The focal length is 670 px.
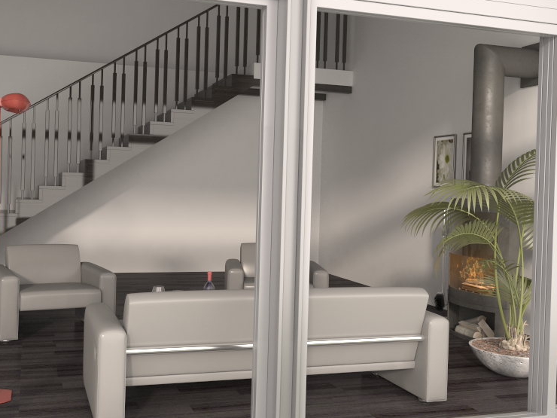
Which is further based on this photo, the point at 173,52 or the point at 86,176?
the point at 173,52

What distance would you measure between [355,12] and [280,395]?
1.90m

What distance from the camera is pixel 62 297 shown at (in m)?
5.29

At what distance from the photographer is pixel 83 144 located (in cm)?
931

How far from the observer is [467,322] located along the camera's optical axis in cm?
615

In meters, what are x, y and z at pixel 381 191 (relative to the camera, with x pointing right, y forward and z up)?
(1.34, 8.85, 0.23)

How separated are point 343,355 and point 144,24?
7984 mm

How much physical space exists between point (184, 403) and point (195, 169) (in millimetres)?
6246

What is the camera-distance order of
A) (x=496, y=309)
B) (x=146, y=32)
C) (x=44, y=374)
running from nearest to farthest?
(x=44, y=374) < (x=496, y=309) < (x=146, y=32)

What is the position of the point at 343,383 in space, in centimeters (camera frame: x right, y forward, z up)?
(43, 449, -116)

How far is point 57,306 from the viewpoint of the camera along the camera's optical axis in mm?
5272

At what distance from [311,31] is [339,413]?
84.7 inches

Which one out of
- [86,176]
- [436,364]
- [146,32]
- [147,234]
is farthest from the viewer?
[146,32]

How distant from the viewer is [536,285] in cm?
387

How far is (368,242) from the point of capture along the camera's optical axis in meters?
9.16

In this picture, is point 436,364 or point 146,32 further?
point 146,32

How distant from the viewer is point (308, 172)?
127 inches

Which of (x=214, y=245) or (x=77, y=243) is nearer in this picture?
(x=77, y=243)

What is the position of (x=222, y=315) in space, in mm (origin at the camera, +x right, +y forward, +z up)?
(-306, 3630, -577)

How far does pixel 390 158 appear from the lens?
8.65 m

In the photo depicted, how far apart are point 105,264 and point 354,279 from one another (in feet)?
11.7

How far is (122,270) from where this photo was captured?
958 centimetres

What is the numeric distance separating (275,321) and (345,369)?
102cm
